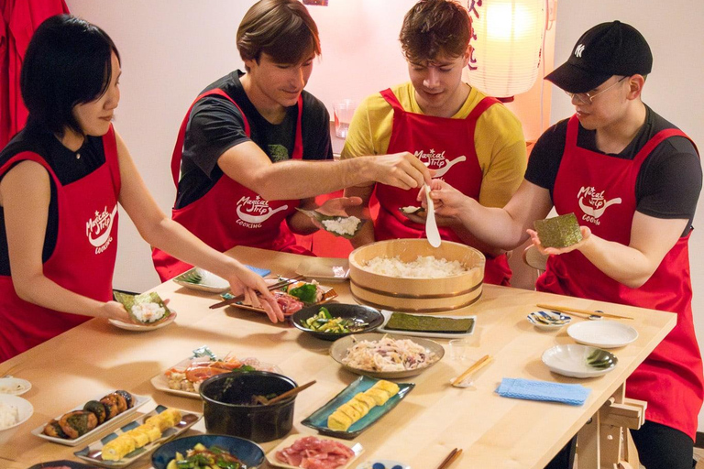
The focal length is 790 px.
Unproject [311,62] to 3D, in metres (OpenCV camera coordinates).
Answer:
(-0.15, -0.64, 2.97)

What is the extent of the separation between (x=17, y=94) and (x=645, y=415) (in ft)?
13.2

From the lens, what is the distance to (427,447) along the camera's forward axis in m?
1.67

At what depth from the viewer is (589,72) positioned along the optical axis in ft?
8.29

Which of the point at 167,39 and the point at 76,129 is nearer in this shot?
the point at 76,129

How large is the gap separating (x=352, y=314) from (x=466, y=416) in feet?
1.98

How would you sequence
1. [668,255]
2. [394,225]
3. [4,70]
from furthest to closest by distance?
1. [4,70]
2. [394,225]
3. [668,255]

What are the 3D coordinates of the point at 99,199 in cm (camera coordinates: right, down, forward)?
(-77, -11, 241)

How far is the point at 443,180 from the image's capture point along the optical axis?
2986mm

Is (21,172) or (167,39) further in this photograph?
(167,39)

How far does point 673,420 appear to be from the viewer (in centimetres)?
241

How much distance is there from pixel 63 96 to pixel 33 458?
1.04 m

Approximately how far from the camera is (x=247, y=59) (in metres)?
2.96

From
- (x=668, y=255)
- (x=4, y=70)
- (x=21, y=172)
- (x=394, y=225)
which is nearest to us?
(x=21, y=172)

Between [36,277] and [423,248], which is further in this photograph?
[423,248]

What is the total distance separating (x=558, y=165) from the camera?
283 centimetres

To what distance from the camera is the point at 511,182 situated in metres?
3.06

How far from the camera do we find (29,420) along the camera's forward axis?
1.77 m

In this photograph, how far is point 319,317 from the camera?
229 centimetres

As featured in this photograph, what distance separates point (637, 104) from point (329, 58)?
2406 mm

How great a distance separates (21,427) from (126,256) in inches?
157

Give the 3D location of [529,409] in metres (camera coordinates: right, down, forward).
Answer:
(0.41, 0.41, 1.83)

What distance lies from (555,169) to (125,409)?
1.74 metres
